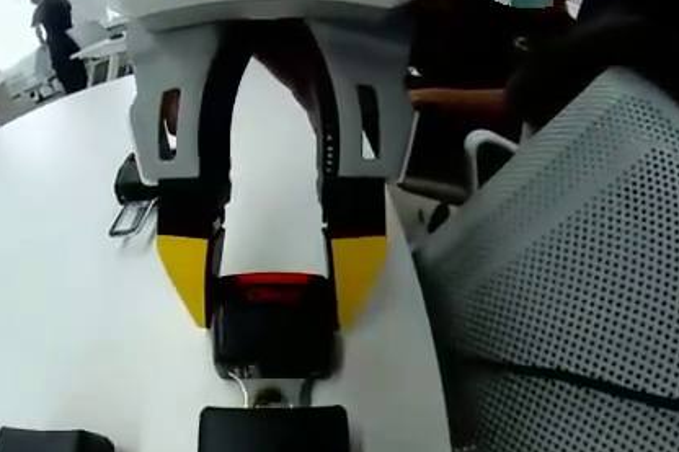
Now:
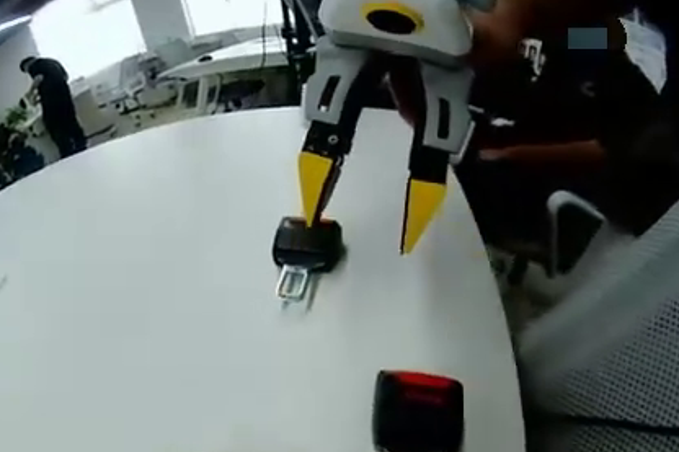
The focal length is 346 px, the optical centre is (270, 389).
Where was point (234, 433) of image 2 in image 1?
[63, 385]
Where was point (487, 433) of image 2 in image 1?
[385, 348]
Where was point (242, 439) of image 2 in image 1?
[71, 391]
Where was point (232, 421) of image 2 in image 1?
[62, 372]
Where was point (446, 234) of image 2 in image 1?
hidden
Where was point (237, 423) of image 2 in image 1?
[67, 373]
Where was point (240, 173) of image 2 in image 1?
[112, 127]
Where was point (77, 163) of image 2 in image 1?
out of view
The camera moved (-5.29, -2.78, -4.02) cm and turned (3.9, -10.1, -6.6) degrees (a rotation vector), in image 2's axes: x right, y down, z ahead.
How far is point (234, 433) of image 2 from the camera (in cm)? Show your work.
Match in image 1: (63, 385)
Lens distortion: too large to triangulate
Estimated depth ≈ 20.6 cm
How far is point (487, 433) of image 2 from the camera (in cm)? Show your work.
Match in image 1: (385, 348)
Lens distortion: too large to triangulate
Estimated depth ≈ 18.1 cm
